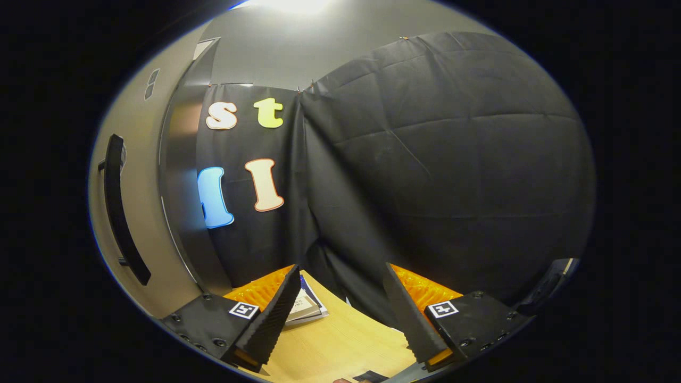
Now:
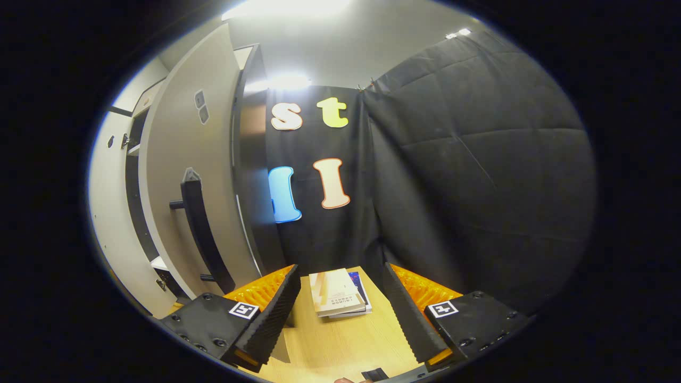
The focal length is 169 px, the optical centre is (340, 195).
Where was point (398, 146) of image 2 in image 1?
[330, 144]
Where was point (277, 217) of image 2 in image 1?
[208, 222]
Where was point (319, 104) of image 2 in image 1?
[256, 104]
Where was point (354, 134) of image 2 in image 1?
[288, 134]
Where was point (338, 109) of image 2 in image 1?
[274, 109]
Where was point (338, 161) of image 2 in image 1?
[271, 162]
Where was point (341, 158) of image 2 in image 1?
[274, 159]
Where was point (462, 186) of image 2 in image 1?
[397, 177]
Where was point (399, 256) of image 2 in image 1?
[342, 256]
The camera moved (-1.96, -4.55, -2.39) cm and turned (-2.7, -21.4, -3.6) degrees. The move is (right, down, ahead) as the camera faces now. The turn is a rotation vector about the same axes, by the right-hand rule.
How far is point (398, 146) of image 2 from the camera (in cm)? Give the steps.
Match in image 1: (330, 144)
Lens distortion: too large to triangulate
Estimated depth ≈ 80.9 cm
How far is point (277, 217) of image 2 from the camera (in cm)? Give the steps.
Match in image 1: (208, 222)
Lens distortion: too large to triangulate
Estimated depth ≈ 77.7 cm
